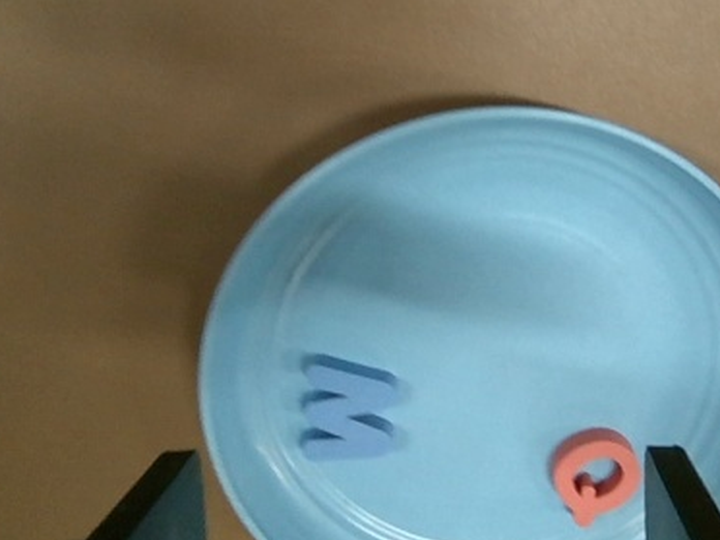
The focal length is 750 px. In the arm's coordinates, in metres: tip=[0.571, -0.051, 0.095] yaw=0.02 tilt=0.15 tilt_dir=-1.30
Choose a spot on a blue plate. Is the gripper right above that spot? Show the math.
Blue plate: at (550, 279)
Going straight down, the gripper lands at: (429, 289)
Offset right in the image ≈ 0.042 m
Offset up in the image ≈ 0.002 m
Image right, in the arm's axes = (cos(yaw), sin(yaw)) = (cos(0.02), sin(0.02)) = (1.000, 0.020)
Image up, in the arm's axes = (-sin(yaw), cos(yaw)) = (-0.020, 1.000)
Move = offset right * image right + offset up * image up = 0.042 * (1.000, 0.020) + 0.002 * (-0.020, 1.000) = (0.042, 0.003) m
Target = tip + move = (0.571, -0.051) + (0.042, 0.003) = (0.613, -0.048) m
Length of the move = sqrt(0.042^2 + 0.003^2) = 0.042 m
Lined up (within 0.02 m)? 0.042 >= 0.02, so no
